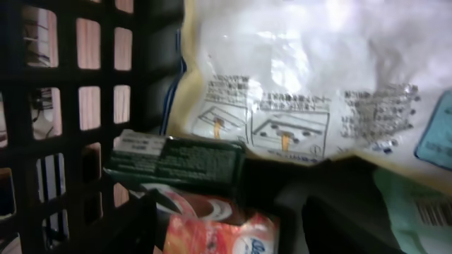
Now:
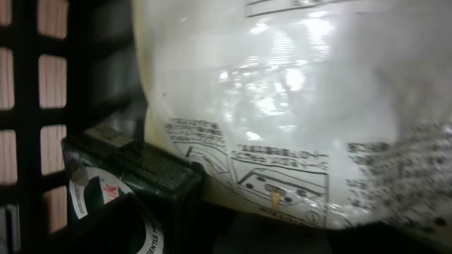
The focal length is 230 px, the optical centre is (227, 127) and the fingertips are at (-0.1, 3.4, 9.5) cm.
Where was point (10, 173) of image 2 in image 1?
[94, 121]
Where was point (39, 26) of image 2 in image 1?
[115, 2]
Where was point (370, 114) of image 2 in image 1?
[361, 71]
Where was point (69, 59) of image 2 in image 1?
[133, 32]
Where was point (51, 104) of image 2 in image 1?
[122, 66]
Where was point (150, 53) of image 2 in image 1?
[198, 24]
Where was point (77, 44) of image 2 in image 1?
[140, 19]
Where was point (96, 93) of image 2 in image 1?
[152, 60]
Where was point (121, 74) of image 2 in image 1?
[171, 44]
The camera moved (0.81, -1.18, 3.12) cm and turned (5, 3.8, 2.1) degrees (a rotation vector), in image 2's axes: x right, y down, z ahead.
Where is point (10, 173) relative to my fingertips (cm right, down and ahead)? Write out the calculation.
Same point in image 1: (94, 121)
Lens distortion: small
Corrected for the turn = (94, 121) rotated by (-5, -3.8, -2.1) degrees = (73, 147)
Parallax in x = 73 - 10 = 63 px
Pixels from centre = 73 - 227 = -154 px
Depth = (focal length * move right - pixels from centre * move ahead) / parallax = (230 * 0.81 - (-154) * 3.12) / 63 = (186.3 - (-480.48)) / 63 = 666.78 / 63 = 10.6 cm
Right of the camera = (x - centre x) * depth / focal length = (10 - 227) * 10.6 / 230 = -10.0 cm
Down from the camera = (y - centre y) * depth / focal length = (173 - 127) * 10.6 / 230 = 2.1 cm
Offset = (right, down, depth) - fingertips = (-10.0, 2.1, 10.6) - (-0.1, 3.4, 9.5) = (-9.9, -1.3, 1.1) cm
Between the fingers? no
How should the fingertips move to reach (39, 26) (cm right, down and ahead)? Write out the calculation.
Same point in image 1: (115, 2)
Lens distortion: small
Corrected for the turn = (115, 2) rotated by (-5, -3.8, -2.1) degrees = (97, 27)
Parallax in x = 97 - 39 = 58 px
Pixels from centre = 97 - 227 = -130 px
Depth = (focal length * move right - pixels from centre * move ahead) / parallax = (230 * 0.81 - (-130) * 3.12) / 58 = (186.3 - (-405.6)) / 58 = 591.9 / 58 = 10.2 cm
Right of the camera ~ -8.5 cm
Down from the camera ~ -4.5 cm
Offset = (right, down, depth) - fingertips = (-8.5, -4.5, 10.2) - (-0.1, 3.4, 9.5) = (-8.4, -7.9, 0.7) cm
Between the fingers? no
